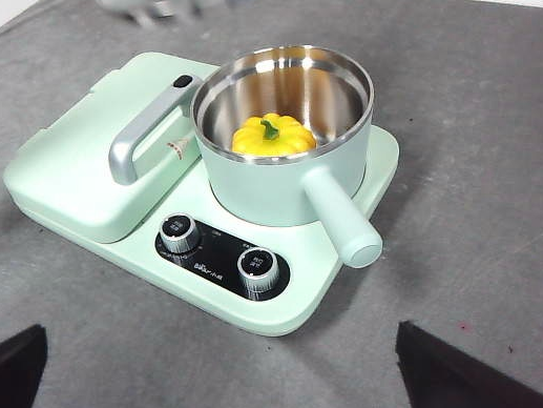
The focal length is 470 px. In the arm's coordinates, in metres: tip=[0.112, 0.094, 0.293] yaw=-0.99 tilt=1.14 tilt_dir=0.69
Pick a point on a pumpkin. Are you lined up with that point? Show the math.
Pumpkin: at (274, 136)
Going straight down, the gripper lands: below the image
Error right in the image ~ 0.015 m
Error up in the image ~ 0.264 m
Image right, in the arm's axes = (cos(yaw), sin(yaw)) = (cos(-0.99), sin(-0.99)) = (0.549, -0.836)
Image up, in the arm's axes = (-sin(yaw), cos(yaw)) = (0.836, 0.549)
Move = error right * image right + error up * image up = 0.015 * (0.549, -0.836) + 0.264 * (0.836, 0.549) = (0.229, 0.132) m
Goal = tip + move = (0.112, 0.094) + (0.229, 0.132) = (0.341, 0.226) m
Length of the move = sqrt(0.229**2 + 0.132**2) = 0.264 m
Lined up (within 0.02 m)? 0.264 >= 0.02, so no
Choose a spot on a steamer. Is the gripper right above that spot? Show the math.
Steamer: at (267, 191)
Going straight down, the gripper lands: below the image
Error right in the image ~ 0.002 m
Error up in the image ~ 0.231 m
Image right, in the arm's axes = (cos(yaw), sin(yaw)) = (cos(-0.99), sin(-0.99)) = (0.549, -0.836)
Image up, in the arm's axes = (-sin(yaw), cos(yaw)) = (0.836, 0.549)
Move = error right * image right + error up * image up = 0.002 * (0.549, -0.836) + 0.231 * (0.836, 0.549) = (0.194, 0.125) m
Goal = tip + move = (0.112, 0.094) + (0.194, 0.125) = (0.306, 0.219) m
Length of the move = sqrt(0.194**2 + 0.125**2) = 0.231 m
Lined up (within 0.02 m)? 0.231 >= 0.02, so no
